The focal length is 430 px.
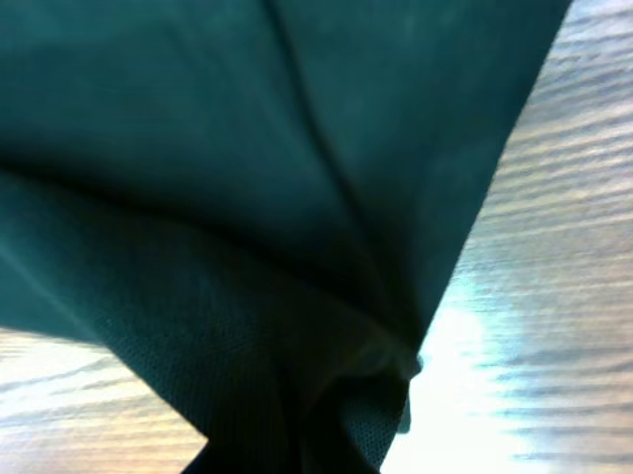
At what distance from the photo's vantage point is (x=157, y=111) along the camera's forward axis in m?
0.16

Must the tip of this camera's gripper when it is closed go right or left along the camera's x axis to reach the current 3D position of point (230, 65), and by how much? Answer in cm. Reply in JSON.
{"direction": "left", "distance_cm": 2.2}

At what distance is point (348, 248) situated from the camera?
0.519 ft

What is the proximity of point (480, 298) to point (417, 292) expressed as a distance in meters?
0.02

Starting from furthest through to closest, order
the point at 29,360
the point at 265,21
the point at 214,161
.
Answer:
the point at 29,360, the point at 214,161, the point at 265,21

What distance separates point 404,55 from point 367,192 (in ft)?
0.15

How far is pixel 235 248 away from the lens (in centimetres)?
17.2

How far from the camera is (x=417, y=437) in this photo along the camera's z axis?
0.595 ft

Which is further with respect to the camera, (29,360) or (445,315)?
(29,360)

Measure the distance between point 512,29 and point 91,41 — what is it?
0.473 feet

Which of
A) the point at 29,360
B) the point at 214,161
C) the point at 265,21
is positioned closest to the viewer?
the point at 265,21

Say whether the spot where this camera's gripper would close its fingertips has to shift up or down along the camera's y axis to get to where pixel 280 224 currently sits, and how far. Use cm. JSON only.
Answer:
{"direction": "up", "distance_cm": 3.9}

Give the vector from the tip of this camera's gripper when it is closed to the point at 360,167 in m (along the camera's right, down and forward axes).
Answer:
(0.023, -0.058, 0.052)

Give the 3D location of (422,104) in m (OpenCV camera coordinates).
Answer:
(0.033, -0.042, 0.137)

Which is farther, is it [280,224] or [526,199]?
[280,224]

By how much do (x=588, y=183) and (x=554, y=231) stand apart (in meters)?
0.02

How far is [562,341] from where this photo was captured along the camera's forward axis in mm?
154

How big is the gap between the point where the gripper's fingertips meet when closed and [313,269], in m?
0.07

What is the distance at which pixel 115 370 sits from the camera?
216mm

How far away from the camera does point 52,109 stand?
169mm

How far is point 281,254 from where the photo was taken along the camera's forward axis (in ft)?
0.55

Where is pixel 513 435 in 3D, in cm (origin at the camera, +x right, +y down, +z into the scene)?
(7.5, 7.6, 17.0)

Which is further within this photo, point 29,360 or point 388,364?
point 29,360

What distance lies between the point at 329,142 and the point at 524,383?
0.11 meters

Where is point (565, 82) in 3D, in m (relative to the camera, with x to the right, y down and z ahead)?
(0.072, -0.045, 0.130)

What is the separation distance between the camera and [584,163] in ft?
0.44

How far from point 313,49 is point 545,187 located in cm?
8.6
